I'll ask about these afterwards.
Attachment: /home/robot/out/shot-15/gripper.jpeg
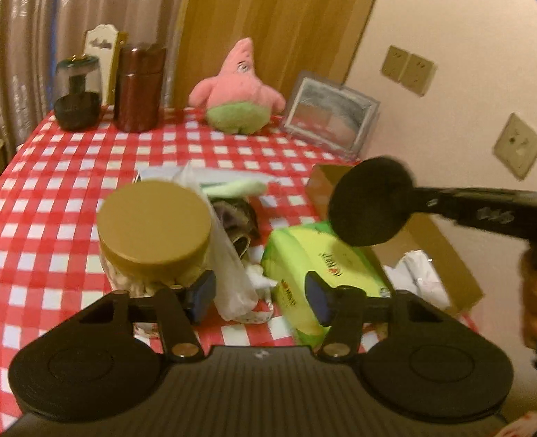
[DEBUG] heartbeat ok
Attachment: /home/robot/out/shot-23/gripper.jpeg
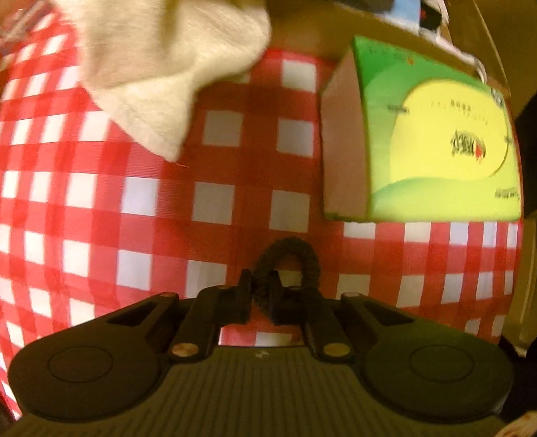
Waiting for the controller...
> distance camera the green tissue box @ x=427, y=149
It's 9.4 cm away.
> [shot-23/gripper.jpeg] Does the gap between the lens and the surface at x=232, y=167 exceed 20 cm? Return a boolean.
False
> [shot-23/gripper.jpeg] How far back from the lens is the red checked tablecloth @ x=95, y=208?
That's 16.0 cm.
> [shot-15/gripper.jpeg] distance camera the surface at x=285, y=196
Roughly 46.2 cm.
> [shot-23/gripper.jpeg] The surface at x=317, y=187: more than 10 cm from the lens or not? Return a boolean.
True
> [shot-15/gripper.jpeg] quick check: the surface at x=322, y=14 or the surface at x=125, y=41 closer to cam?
The nearer one is the surface at x=322, y=14.
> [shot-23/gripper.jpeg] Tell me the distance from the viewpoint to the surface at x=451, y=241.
That's 18.2 cm.
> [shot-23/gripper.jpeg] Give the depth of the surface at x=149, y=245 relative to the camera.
Roughly 16.4 cm from the viewpoint.
